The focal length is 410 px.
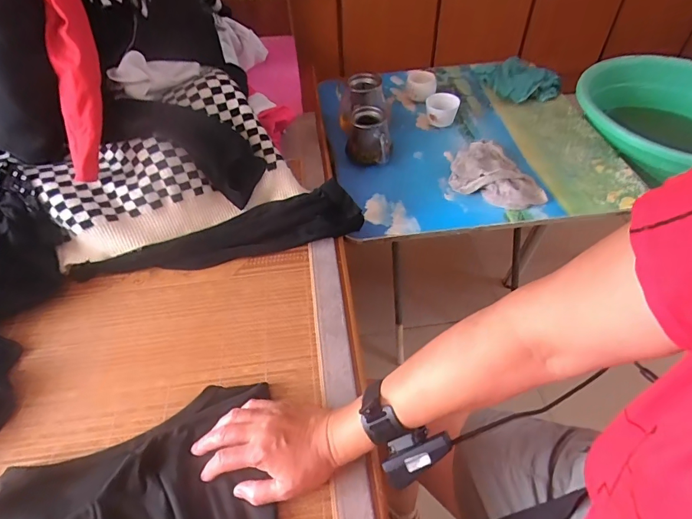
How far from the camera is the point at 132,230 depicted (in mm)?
635

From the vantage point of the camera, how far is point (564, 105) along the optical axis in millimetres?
919

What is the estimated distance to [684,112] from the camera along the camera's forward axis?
1.152m

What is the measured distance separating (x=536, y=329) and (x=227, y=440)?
0.322 metres

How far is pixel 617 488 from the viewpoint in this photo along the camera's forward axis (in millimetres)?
278

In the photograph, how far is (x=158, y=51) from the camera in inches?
28.70

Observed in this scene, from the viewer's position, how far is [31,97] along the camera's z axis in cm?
59.7

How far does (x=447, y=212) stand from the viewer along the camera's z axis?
2.444 ft

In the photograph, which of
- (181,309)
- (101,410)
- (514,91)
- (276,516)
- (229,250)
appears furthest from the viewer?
(514,91)

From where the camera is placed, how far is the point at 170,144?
0.641 m

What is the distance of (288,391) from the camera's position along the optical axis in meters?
0.492

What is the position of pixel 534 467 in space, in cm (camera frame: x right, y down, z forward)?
(21.8, 24.1, 47.6)

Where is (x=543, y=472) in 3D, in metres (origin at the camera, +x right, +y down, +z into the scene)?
(0.225, 0.242, 0.468)

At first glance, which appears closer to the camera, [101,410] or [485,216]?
[101,410]

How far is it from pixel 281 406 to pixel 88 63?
1.810 ft

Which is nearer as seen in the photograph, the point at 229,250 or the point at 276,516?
the point at 276,516

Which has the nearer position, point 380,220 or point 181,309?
point 181,309

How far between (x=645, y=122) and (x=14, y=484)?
4.881 ft

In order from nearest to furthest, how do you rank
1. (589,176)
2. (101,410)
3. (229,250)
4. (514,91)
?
1. (101,410)
2. (229,250)
3. (589,176)
4. (514,91)

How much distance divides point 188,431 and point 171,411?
0.042 meters

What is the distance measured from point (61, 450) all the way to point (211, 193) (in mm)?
405

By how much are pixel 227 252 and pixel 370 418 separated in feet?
1.222

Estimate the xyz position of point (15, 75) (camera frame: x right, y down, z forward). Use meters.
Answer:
(-0.461, -0.257, 0.572)
